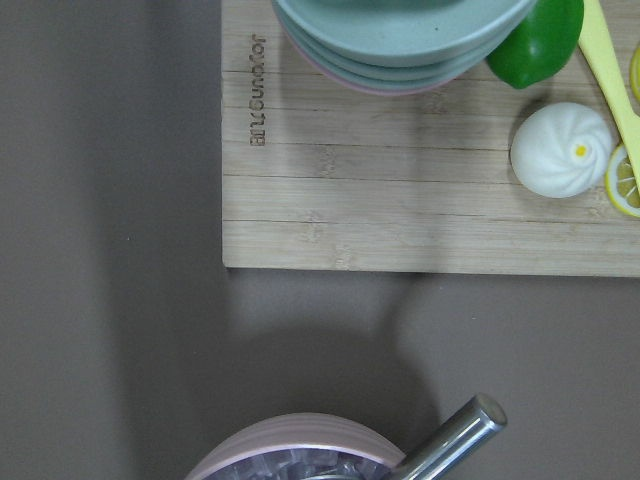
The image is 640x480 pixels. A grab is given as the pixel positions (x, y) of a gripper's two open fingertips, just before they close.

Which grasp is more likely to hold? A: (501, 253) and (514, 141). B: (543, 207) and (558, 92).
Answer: B

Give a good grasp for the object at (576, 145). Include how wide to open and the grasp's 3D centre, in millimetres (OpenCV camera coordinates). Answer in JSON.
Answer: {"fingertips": [[550, 212], [553, 87]], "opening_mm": 80, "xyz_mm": [151, -57, 302]}

